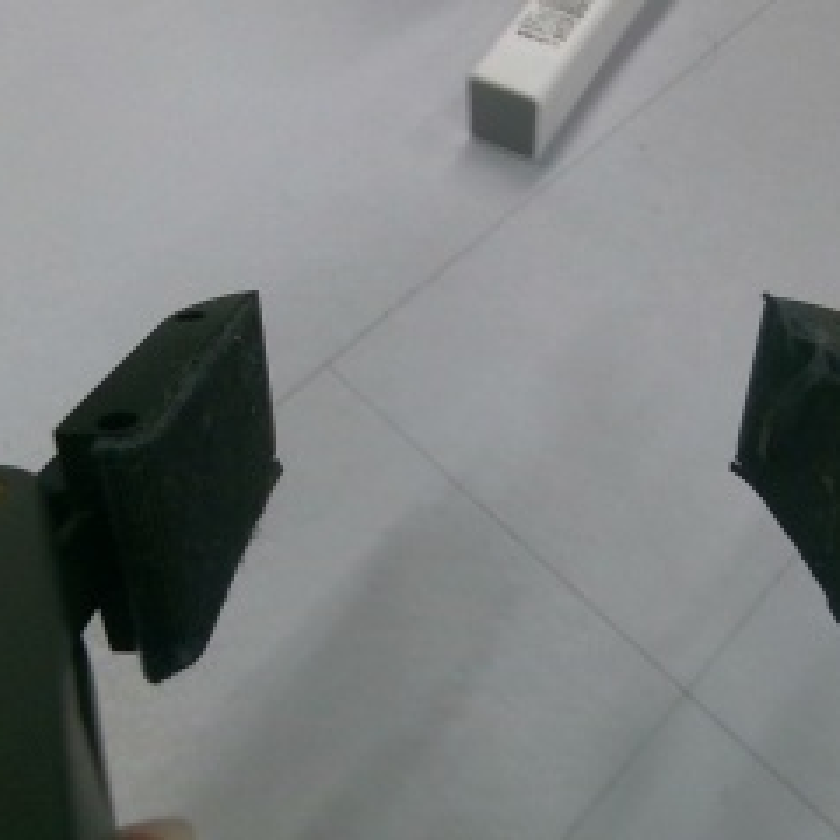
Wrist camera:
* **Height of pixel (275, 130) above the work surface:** 0.0 in
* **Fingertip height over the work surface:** 1.6 in
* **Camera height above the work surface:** 5.3 in
